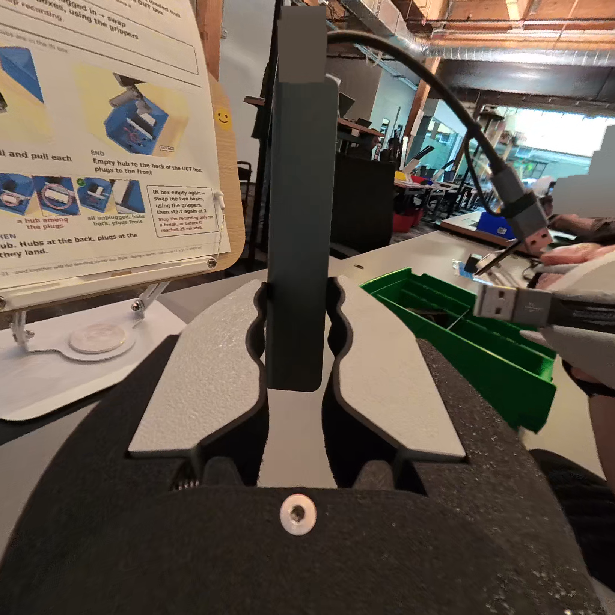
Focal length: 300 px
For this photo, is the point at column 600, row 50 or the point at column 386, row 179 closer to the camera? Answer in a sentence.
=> Between the point at column 600, row 50 and the point at column 386, row 179, the lens is nearest to the point at column 386, row 179.
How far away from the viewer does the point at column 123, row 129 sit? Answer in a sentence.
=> The camera is separated from the point at column 123, row 129 by 282 millimetres.
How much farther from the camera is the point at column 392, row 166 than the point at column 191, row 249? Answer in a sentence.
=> The extra depth of the point at column 392, row 166 over the point at column 191, row 249 is 1273 millimetres.
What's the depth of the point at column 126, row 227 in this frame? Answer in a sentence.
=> From the lens, the point at column 126, row 227 is about 293 millimetres away.
